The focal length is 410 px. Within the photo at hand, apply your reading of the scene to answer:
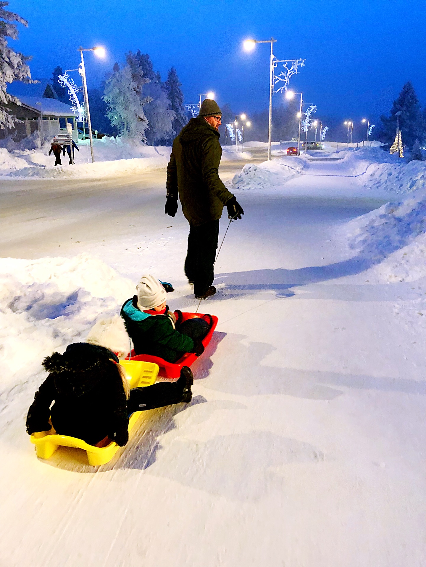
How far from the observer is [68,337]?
3.74 meters

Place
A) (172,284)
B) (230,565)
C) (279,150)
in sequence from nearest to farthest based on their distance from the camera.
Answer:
(230,565)
(172,284)
(279,150)

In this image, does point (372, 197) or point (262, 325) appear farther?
point (372, 197)

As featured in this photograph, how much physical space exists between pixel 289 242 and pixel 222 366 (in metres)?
4.61

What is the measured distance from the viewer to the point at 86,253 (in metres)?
6.63

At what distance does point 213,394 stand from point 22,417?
1313 mm

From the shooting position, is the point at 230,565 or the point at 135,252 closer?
the point at 230,565

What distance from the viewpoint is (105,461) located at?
2314mm

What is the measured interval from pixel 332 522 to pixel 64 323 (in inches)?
114

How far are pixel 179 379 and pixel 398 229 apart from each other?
4865 mm

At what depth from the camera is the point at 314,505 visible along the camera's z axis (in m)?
2.06

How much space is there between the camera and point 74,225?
9.66 metres

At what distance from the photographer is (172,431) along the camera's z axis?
104 inches

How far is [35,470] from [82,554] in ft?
2.15

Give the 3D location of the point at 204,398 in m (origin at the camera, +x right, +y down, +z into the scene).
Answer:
(-0.06, 0.83, 2.97)

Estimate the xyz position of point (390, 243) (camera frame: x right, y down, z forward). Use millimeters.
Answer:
(2644, -594, 6172)

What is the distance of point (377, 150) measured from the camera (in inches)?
2034

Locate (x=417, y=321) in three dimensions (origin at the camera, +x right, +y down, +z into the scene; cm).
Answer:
(204, 38, 412)

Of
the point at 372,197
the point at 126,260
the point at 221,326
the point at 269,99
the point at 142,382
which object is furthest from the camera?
the point at 269,99

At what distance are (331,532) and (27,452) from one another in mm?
1752

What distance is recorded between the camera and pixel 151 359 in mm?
3139

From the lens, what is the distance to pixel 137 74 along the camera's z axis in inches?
1980

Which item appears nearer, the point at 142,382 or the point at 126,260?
the point at 142,382
